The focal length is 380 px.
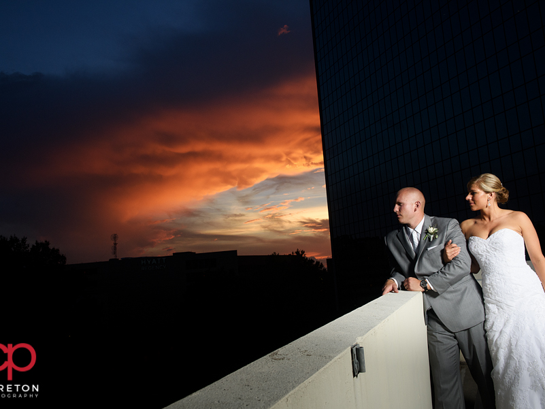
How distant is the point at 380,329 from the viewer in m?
2.09

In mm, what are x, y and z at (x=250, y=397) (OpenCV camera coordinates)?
(-68, 606, 1203)

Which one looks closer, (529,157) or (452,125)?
(529,157)

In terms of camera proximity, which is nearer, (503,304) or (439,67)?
(503,304)

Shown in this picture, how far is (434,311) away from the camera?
133 inches

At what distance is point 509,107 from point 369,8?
2749cm

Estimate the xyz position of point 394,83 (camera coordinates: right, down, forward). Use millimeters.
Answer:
(17250, -17032, 53428)

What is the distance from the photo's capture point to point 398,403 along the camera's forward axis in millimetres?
2416

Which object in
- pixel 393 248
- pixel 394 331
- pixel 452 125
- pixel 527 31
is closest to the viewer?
pixel 394 331

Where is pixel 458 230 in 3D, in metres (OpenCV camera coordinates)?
(1.74, 0.24, 3.53)

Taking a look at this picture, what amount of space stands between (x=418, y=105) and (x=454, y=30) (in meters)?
9.46

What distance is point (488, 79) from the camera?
41.6 meters

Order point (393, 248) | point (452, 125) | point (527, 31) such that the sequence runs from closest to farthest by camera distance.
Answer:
point (393, 248)
point (527, 31)
point (452, 125)

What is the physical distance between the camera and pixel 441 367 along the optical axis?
333 cm

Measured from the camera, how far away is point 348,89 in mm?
61330

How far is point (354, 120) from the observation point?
6035 centimetres

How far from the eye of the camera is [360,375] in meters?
1.79

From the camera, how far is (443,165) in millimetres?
46981

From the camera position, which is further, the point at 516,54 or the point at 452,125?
the point at 452,125

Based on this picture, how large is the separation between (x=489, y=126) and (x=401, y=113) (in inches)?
512

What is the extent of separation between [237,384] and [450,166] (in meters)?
50.2

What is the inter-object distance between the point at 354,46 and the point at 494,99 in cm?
2523

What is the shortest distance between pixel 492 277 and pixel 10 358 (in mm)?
29662
